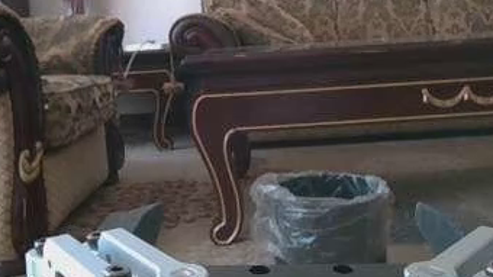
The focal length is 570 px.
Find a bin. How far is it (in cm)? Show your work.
Location: (321, 216)
Edge pixels: (251, 217), (389, 217)
Size in pixels = 389 - 251 = 138 px
Real size ~ 24.5 cm
Depth = focal length * real size / size in pixels = 570 * 24.5 / 138 = 101.2 cm
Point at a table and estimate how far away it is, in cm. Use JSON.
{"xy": [445, 84], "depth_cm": 148.1}
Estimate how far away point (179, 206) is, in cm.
188.2
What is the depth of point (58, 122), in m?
1.564
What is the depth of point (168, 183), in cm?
218.7
